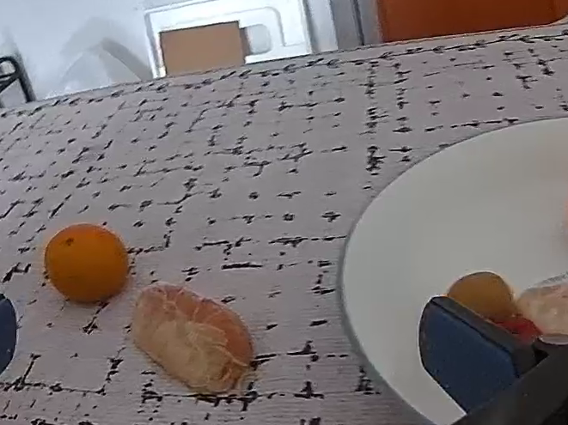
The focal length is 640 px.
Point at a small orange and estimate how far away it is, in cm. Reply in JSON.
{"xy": [83, 259], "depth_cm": 30.4}
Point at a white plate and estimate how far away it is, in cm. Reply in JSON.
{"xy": [489, 201], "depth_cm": 27.4}
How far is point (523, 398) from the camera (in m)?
0.070
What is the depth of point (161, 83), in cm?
58.7
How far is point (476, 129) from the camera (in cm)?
36.7
